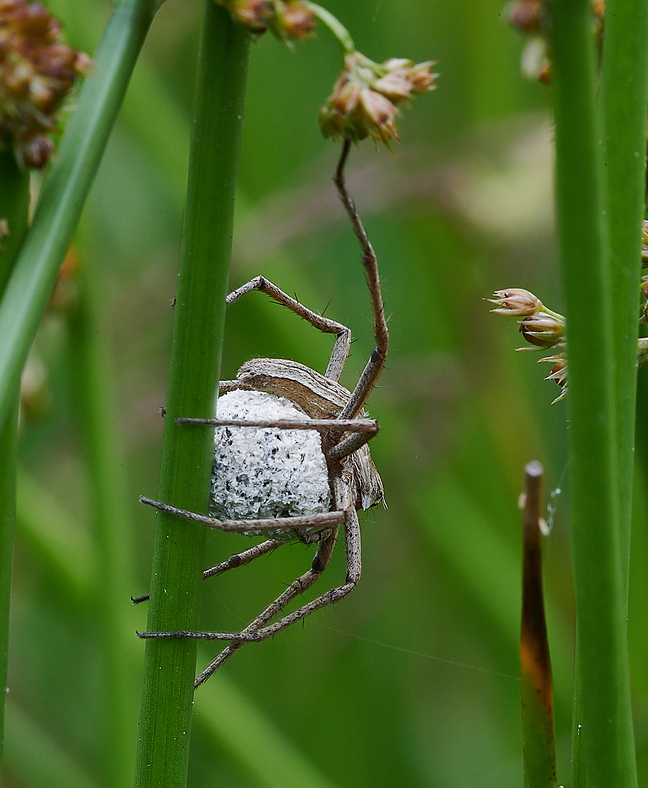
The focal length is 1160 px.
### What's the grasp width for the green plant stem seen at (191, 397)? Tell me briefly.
Probably around 0.003 m.

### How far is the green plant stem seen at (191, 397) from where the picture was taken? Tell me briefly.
About 0.085 m from the camera.

